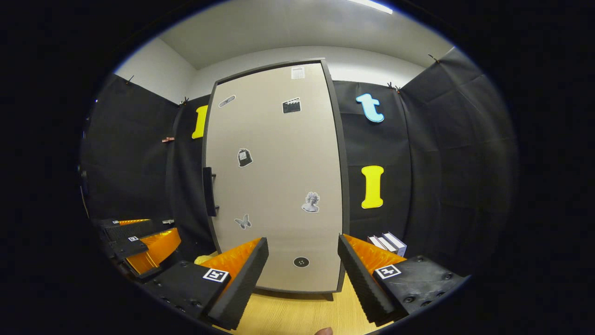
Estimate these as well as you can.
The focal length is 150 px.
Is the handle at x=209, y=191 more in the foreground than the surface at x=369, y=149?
Yes.

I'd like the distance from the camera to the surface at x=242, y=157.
0.361 meters.

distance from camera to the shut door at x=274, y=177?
0.347 meters.

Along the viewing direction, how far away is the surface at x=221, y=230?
0.364 meters.

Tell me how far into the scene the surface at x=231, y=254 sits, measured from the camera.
0.099 meters.

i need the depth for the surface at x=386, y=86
1.022 meters.

